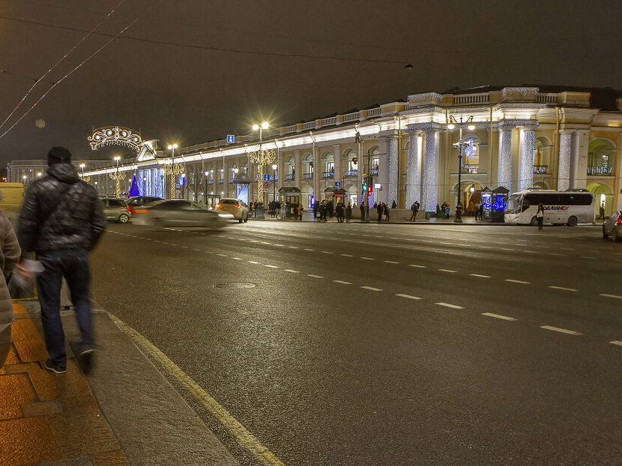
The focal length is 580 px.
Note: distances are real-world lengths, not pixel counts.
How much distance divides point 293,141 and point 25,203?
62460 millimetres

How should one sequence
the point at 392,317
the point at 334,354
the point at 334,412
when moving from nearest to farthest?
1. the point at 334,412
2. the point at 334,354
3. the point at 392,317

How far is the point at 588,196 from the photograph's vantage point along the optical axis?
45892 millimetres

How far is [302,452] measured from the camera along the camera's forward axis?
3.46m

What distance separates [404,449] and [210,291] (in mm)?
6061

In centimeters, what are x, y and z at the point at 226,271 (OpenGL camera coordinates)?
(-171, -78, -1162)

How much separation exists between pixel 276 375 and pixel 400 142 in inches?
1945

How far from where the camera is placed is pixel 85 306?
466cm

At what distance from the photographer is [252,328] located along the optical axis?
6.67 m

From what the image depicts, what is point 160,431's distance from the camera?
346 centimetres

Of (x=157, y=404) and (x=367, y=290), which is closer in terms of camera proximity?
(x=157, y=404)

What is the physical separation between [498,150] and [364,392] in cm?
4897

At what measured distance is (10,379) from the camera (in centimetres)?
424

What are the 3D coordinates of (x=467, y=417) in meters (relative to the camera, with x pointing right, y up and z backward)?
(1.10, -1.29, -4.05)

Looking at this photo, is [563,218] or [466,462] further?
[563,218]

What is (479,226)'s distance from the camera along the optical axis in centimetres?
4114

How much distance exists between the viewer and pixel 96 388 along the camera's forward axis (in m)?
4.12

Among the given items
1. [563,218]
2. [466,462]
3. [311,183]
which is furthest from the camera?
[311,183]

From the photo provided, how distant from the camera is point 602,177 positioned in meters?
53.1

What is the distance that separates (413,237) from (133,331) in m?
19.7

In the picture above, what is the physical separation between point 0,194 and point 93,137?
31.1 m

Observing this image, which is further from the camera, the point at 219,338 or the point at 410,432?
the point at 219,338

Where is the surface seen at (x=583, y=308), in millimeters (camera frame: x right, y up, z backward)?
(3910, -1082, -8349)
